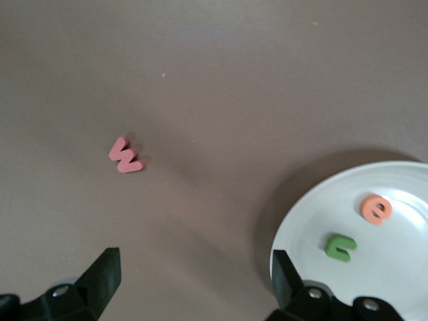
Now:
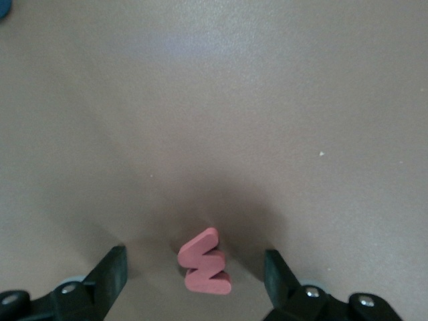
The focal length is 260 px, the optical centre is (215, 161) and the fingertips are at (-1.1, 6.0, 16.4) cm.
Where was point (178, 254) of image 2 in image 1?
[109, 154]
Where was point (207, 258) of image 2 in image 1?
[124, 152]
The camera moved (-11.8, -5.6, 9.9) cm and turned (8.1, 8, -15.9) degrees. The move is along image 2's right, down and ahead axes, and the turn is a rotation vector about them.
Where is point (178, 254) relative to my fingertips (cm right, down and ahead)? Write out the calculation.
Same point in image 1: (109, 154)
Lens distortion: small
With the camera's turn undone = (109, 154) rotated by (-8.1, -8, 15.9) degrees = (66, 155)
Disparity in x = 66 - 178 = -112 px
Pixels from centre = 66 - 215 = -149 px
Depth = (focal length * move right - pixels from centre * move ahead) / disparity = (260 * (-11.8) - (-149) * 9.9) / (-112) = (-3068 - (-1475.1)) / (-112) = -1592.9 / (-112) = 14.2 cm
Right of the camera = (x - centre x) * depth / focal length = (178 - 215) * 14.2 / 260 = -2.0 cm
Down from the camera = (y - centre y) * depth / focal length = (254 - 161) * 14.2 / 260 = 5.1 cm
Offset = (right, down, depth) - fingertips = (-2.0, 5.1, 14.2) - (-1.1, 6.0, 16.4) = (-0.9, -0.9, -2.2) cm
If I closed now, would that point be between the fingertips? maybe
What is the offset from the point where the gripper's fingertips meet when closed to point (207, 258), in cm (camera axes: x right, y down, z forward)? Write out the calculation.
Same point in image 1: (124, 152)
Lens distortion: small
With the camera's turn undone = (124, 152) rotated by (-8.1, -8, 15.9) degrees = (83, 158)
Disparity in x = 83 - 207 = -124 px
Pixels from centre = 83 - 215 = -132 px
Depth = (focal length * move right - pixels from centre * move ahead) / disparity = (260 * (-11.8) - (-132) * 9.9) / (-124) = (-3068 - (-1306.8)) / (-124) = -1761.2 / (-124) = 14.2 cm
Right of the camera = (x - centre x) * depth / focal length = (207 - 215) * 14.2 / 260 = -0.4 cm
Down from the camera = (y - centre y) * depth / focal length = (258 - 161) * 14.2 / 260 = 5.3 cm
Offset = (right, down, depth) - fingertips = (-0.4, 5.3, 14.2) - (-1.1, 6.0, 16.4) = (0.7, -0.7, -2.2) cm
If I closed now, would that point be between the fingertips? yes
